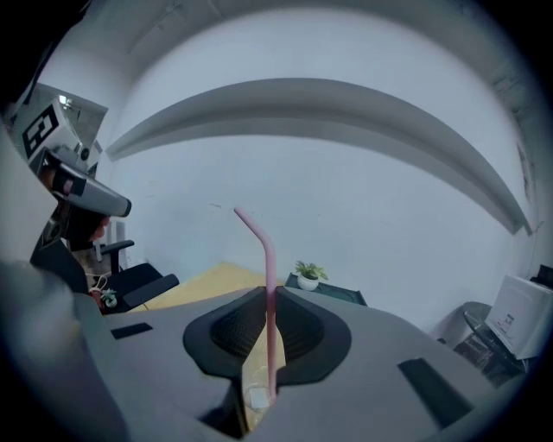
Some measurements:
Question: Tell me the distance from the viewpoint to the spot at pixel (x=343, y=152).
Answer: 447 millimeters

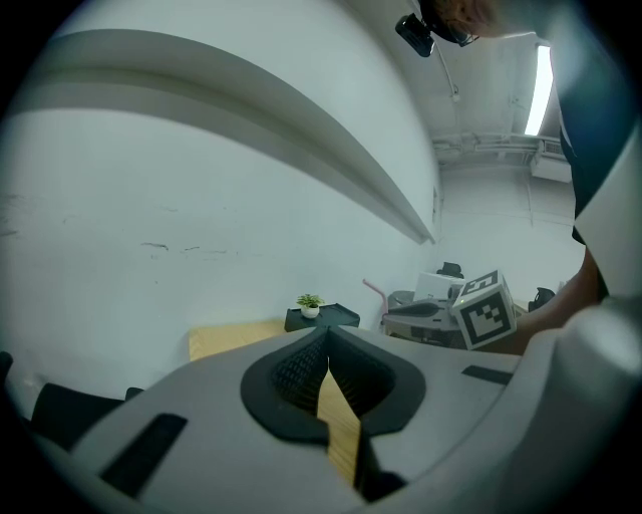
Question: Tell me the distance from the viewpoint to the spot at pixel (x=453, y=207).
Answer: 2213 millimeters

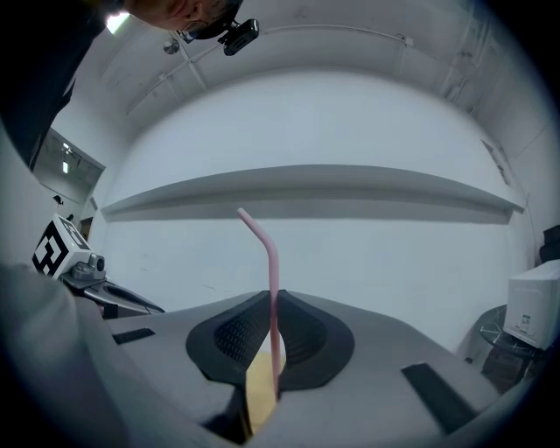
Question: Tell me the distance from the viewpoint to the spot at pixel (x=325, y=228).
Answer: 538 millimeters

